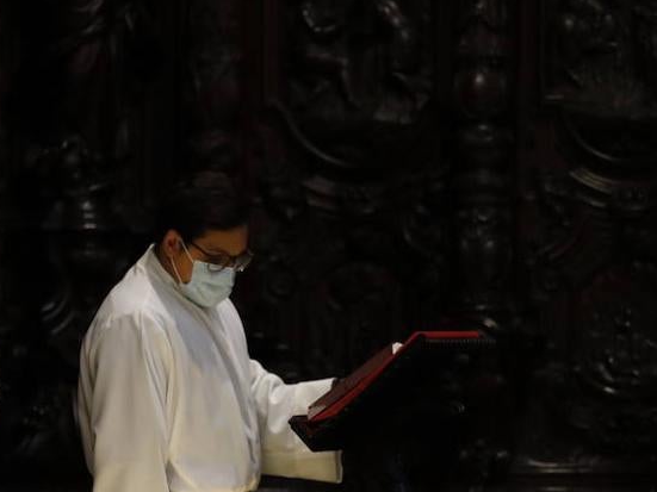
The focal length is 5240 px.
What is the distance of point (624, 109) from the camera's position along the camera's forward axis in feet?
62.4

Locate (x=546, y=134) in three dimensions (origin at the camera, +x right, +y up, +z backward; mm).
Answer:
(798, 410, -19162)

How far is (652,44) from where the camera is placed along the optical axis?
19165 millimetres

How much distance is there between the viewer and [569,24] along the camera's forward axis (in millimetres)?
19106

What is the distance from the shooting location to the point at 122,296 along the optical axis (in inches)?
543

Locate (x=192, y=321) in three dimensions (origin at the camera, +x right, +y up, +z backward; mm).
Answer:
(-362, -200, -13955)

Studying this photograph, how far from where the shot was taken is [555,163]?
1916cm

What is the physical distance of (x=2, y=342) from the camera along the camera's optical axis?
18.5 metres

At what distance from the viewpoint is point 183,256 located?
1393 centimetres

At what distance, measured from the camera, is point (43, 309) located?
18554 millimetres

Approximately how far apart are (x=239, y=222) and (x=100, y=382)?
2.25 feet

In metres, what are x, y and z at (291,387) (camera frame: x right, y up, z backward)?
(-0.10, -0.39, -14.33)

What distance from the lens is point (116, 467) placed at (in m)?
13.2
